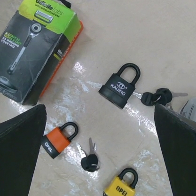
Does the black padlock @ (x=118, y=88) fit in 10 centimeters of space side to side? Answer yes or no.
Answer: yes
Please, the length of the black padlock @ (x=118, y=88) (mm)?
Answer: It's 91 millimeters long.
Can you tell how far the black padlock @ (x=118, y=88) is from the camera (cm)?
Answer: The camera is 34.8 centimeters from the black padlock @ (x=118, y=88).
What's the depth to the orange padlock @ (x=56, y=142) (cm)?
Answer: About 34.5 centimeters from the camera.
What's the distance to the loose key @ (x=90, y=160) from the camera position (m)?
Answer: I'd say 0.345 meters.
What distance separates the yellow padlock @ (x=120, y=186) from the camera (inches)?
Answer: 12.8 inches, roughly.
